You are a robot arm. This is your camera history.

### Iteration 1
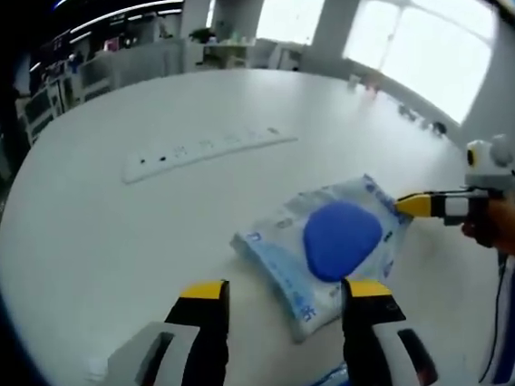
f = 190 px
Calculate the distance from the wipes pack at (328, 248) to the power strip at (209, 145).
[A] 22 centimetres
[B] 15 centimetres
A
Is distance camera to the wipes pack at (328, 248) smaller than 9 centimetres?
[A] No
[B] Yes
A
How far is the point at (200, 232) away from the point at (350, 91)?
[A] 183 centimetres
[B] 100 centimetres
B
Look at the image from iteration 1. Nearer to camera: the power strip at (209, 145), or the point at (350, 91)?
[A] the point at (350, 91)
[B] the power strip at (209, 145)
B
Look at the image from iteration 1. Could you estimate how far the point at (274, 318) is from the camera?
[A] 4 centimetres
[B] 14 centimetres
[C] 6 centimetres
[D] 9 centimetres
B

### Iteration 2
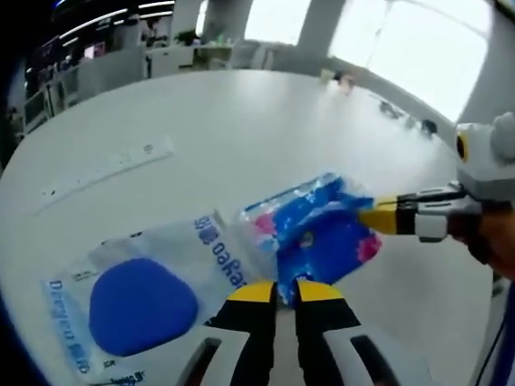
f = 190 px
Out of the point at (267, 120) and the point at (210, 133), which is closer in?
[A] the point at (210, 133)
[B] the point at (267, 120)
A
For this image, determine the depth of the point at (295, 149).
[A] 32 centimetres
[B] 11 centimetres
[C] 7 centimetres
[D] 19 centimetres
A
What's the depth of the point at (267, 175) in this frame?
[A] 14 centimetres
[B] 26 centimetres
B
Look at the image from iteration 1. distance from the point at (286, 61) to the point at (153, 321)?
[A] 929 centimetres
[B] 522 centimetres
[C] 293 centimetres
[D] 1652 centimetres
C

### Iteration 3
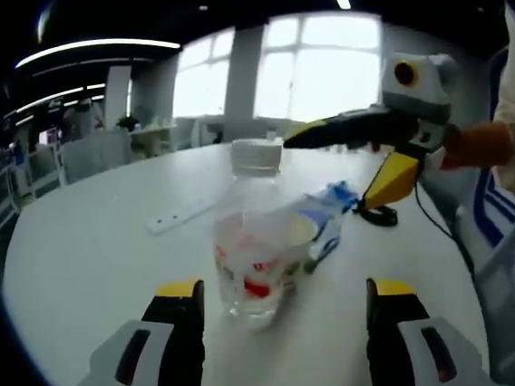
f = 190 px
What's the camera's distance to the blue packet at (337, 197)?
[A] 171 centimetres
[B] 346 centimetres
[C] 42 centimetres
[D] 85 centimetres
C
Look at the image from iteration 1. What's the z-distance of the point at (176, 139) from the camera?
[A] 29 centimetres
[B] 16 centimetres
A
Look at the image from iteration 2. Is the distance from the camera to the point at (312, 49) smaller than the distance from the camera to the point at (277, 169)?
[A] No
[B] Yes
A
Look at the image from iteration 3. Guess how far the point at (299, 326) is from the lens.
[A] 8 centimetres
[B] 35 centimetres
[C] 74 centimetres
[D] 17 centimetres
D
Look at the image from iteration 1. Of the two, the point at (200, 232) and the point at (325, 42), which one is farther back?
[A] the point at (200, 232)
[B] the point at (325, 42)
B
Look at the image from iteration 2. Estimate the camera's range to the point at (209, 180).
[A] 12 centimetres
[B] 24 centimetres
B
